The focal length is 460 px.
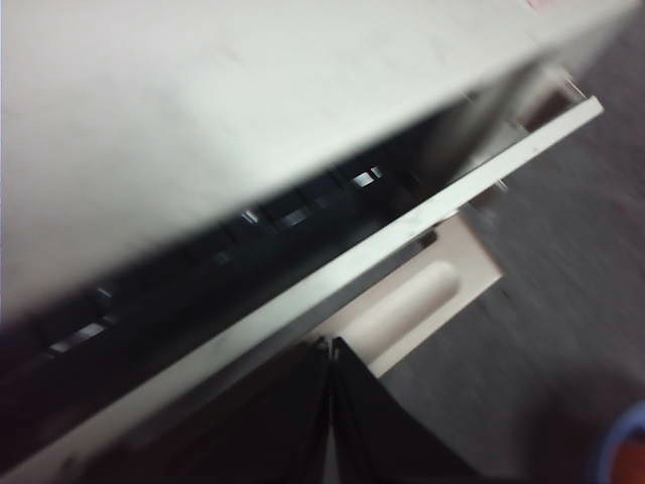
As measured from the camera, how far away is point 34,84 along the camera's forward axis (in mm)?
128

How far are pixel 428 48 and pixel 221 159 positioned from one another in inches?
3.29

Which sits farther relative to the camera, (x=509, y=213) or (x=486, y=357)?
(x=509, y=213)

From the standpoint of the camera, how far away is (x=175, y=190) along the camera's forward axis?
121 millimetres

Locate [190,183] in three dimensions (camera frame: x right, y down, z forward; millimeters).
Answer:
(-37, -16, 122)

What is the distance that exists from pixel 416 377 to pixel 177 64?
9.96 inches

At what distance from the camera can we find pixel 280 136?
0.13 m

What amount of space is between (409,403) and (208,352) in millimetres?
220

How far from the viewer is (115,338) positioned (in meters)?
0.16

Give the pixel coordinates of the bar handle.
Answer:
(403, 308)

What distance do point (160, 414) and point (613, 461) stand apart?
0.920 ft

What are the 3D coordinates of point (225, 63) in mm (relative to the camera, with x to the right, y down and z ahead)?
(-33, -56, 143)

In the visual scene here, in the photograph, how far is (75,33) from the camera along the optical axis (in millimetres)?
139

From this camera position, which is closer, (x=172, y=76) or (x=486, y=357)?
(x=172, y=76)

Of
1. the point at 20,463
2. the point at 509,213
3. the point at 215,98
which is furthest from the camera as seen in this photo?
the point at 509,213

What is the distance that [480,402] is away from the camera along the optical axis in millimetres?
316

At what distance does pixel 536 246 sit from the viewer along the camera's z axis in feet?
1.25

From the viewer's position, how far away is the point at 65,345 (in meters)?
0.15
